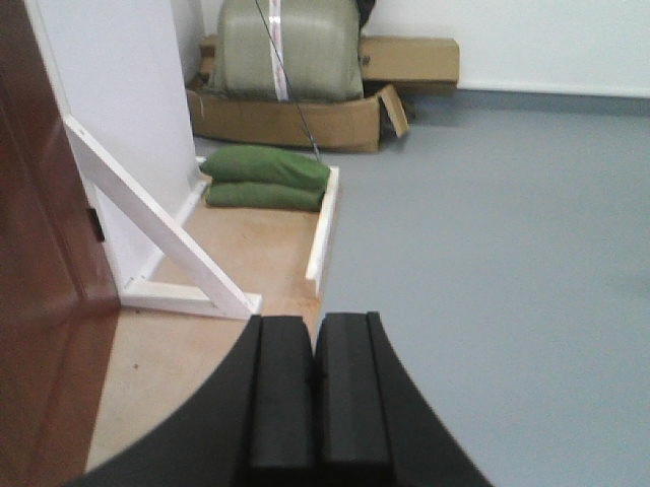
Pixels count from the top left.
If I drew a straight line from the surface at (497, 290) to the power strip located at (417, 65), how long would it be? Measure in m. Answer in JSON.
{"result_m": null}

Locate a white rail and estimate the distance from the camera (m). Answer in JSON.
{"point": [322, 237], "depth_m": 1.61}

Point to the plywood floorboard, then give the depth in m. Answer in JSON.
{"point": [193, 375], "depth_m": 1.29}

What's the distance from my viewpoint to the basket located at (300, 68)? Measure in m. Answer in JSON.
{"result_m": null}

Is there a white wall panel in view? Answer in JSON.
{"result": true}

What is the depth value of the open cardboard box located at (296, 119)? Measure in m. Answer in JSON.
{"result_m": 2.19}

